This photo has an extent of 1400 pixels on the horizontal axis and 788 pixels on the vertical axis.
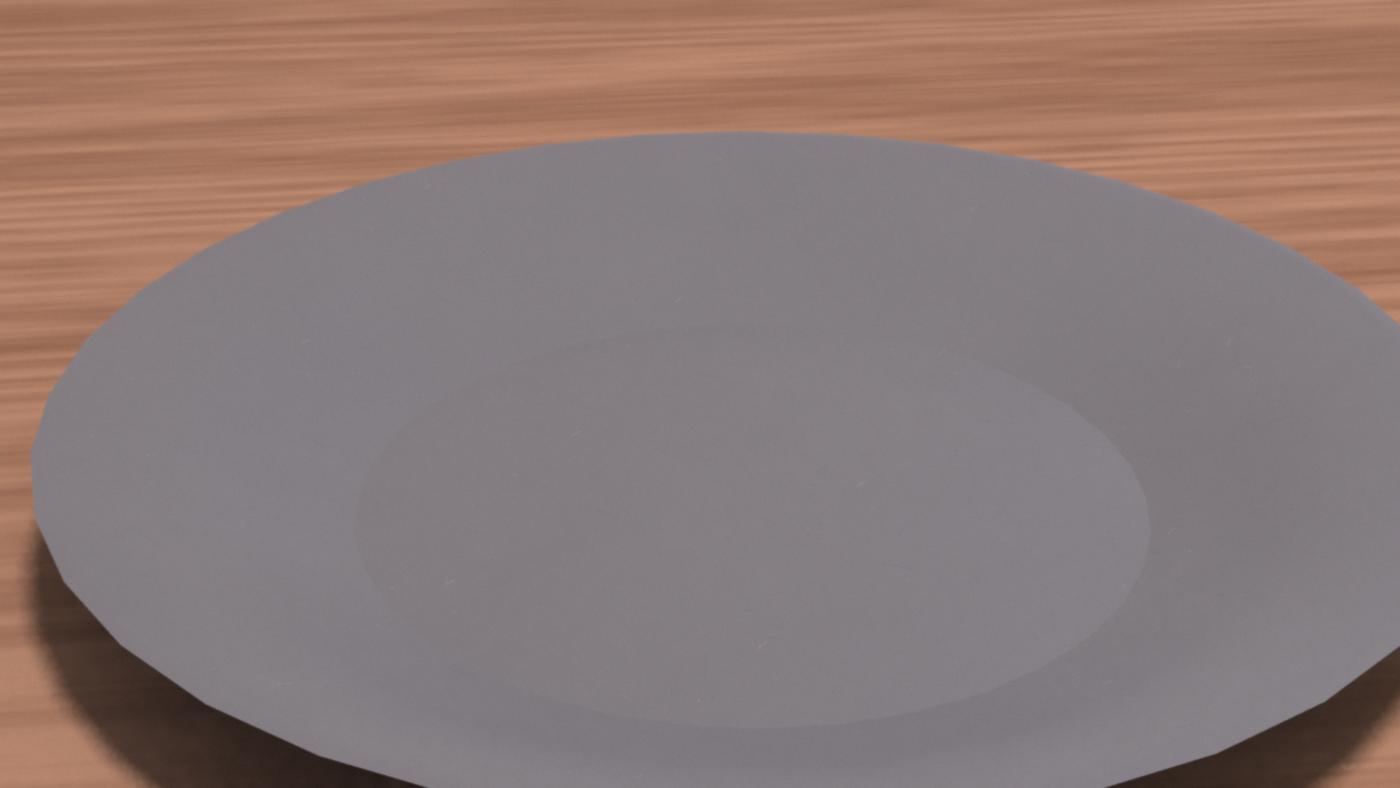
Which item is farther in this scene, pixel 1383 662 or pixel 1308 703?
pixel 1383 662

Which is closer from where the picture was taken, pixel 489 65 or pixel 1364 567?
pixel 1364 567

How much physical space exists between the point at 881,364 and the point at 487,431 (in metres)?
0.073

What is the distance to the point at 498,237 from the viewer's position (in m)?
0.468

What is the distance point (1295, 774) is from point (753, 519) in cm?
9.6

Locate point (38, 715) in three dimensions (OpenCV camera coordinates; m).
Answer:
(-0.095, 0.046, 0.357)

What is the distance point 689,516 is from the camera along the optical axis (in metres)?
0.398

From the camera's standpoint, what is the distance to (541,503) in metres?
0.402

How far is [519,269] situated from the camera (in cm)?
46.4

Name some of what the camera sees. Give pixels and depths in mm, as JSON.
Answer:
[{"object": "plate", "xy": [740, 471], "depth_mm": 411}]

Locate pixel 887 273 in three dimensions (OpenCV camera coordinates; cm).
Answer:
(3.5, -2.3, 46.6)

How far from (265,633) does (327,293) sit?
108 millimetres

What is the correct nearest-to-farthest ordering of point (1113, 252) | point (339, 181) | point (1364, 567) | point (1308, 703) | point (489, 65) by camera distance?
1. point (1308, 703)
2. point (1364, 567)
3. point (1113, 252)
4. point (339, 181)
5. point (489, 65)

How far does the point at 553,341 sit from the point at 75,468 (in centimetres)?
10.3

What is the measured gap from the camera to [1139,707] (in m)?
0.333

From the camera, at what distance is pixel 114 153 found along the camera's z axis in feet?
1.786

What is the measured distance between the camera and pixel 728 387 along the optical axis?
438 mm

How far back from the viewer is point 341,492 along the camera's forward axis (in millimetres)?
403
